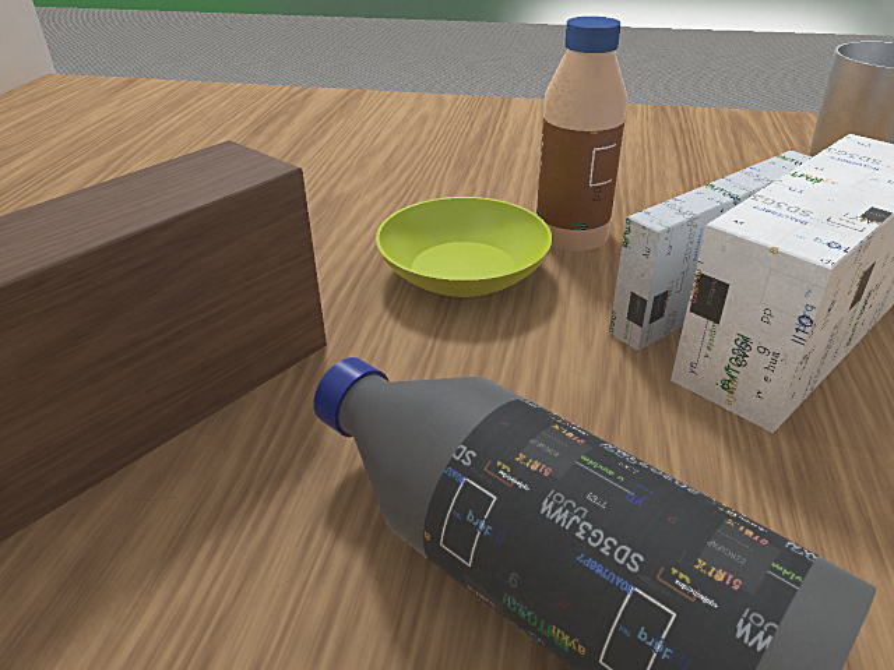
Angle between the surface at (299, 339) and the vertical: 0 deg
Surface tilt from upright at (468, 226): 47 deg
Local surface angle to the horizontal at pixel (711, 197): 0 deg
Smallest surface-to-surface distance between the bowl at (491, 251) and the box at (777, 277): 9.3 cm
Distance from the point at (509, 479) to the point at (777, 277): 14.9 cm
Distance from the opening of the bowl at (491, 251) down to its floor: 2.2 cm
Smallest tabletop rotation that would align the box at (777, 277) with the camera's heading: 46 deg
